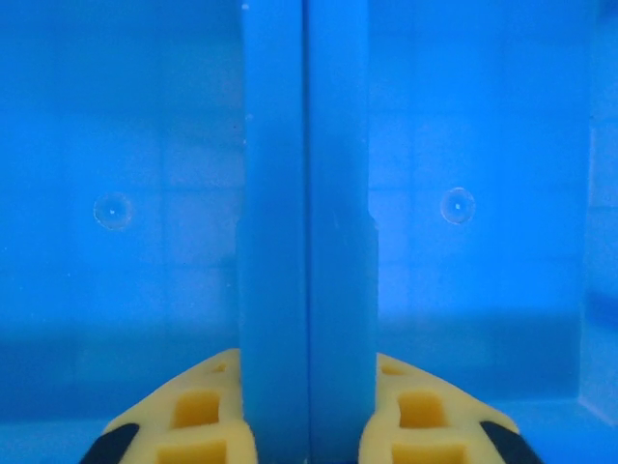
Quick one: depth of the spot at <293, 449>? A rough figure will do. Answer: The range from the camera to the spot at <293, 449> is 6 cm.
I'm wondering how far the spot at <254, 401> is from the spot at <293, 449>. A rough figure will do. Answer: As the crow flies, the spot at <293, 449> to the spot at <254, 401> is 1 cm.
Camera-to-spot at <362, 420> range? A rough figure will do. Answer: Along the camera's viewing axis, the spot at <362, 420> is 6 cm out.
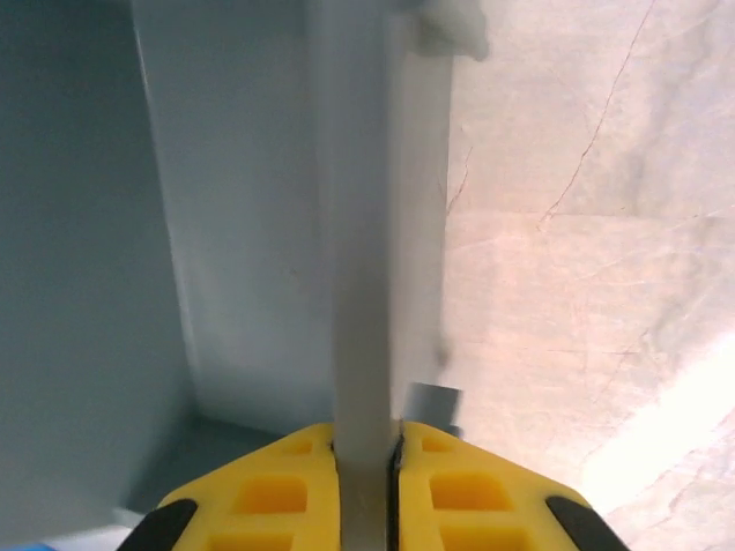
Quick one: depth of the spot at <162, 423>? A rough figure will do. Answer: The range from the camera to the spot at <162, 423> is 22 cm.
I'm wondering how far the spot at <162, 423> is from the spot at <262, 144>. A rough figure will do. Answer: As the crow flies, the spot at <262, 144> to the spot at <162, 423> is 14 cm.
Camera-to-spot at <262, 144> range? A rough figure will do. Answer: Along the camera's viewing axis, the spot at <262, 144> is 18 cm out.
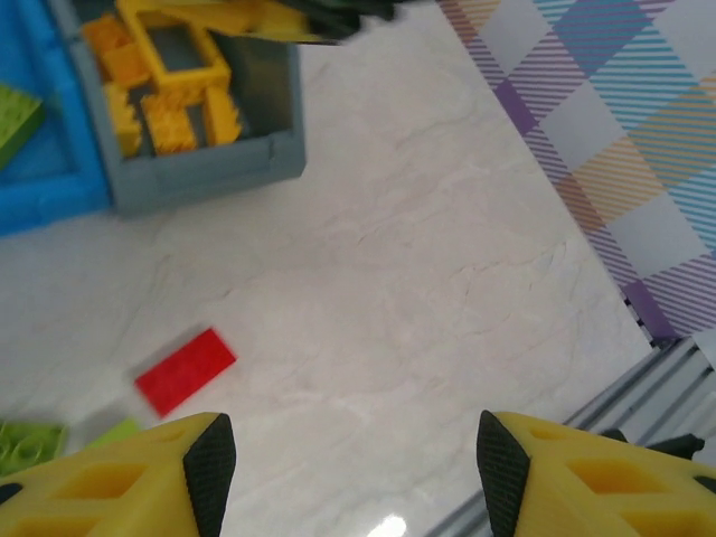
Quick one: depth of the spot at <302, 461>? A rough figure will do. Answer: The range from the camera to the spot at <302, 461> is 33 cm.
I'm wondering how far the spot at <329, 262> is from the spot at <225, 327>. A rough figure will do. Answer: As the crow flies, the spot at <225, 327> to the spot at <329, 262> is 11 cm.
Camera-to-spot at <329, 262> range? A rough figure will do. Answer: Along the camera's viewing axis, the spot at <329, 262> is 40 cm out.
